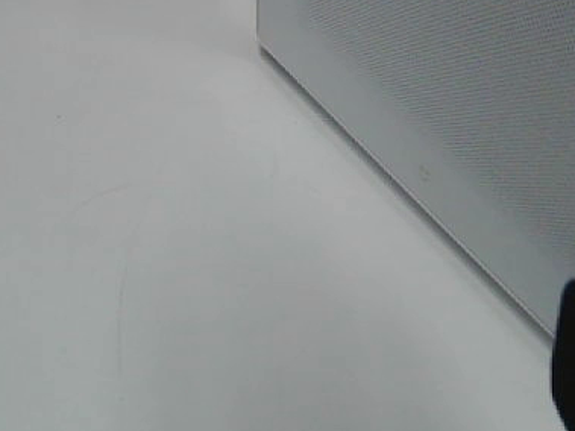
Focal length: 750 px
<question>The surface at (123, 125) is it farther from camera than the surface at (568, 178)?</question>
<answer>yes</answer>
<question>How far is the surface at (269, 425) from the surface at (553, 289)? Reply in plain English.</question>
<answer>I get 16.1 cm.</answer>
<question>The surface at (216, 424): more than 49 cm from the lens or not?</question>
<answer>no</answer>
<question>The surface at (553, 289) is how far from the camera? Reply in plain English.</question>
<answer>That's 39.3 cm.</answer>
<question>Need depth of the surface at (531, 155) from the camera. Reply in plain English.</question>
<answer>I'd estimate 36.2 cm.</answer>
<question>Checking: how far is the surface at (269, 425) from my camera right now? Reply in plain English.</question>
<answer>Looks like 38.1 cm.</answer>
